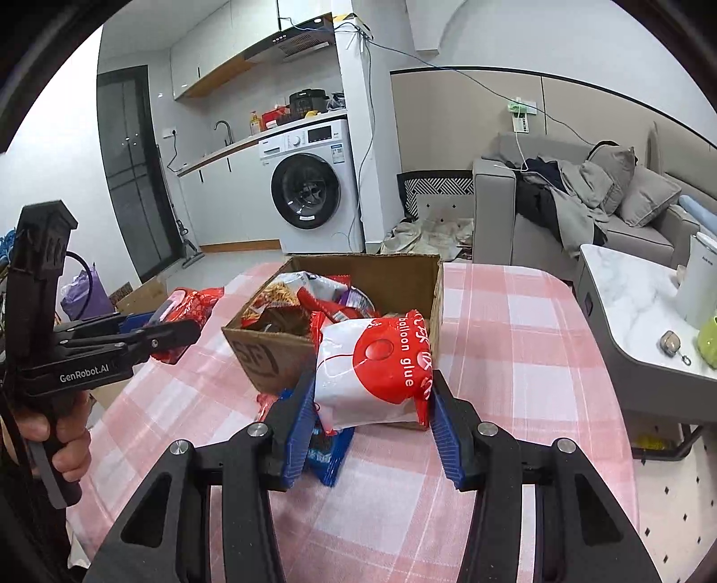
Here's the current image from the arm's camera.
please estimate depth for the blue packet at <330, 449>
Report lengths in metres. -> Roughly 0.23 meters.
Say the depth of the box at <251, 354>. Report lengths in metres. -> Roughly 0.26 meters.
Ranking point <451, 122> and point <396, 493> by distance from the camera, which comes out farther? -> Point <451, 122>.
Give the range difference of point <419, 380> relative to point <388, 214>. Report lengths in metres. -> Roughly -1.75 meters.
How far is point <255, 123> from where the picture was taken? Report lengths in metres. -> Roughly 2.05 meters.
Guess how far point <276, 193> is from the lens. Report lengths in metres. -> Roughly 1.75 meters.
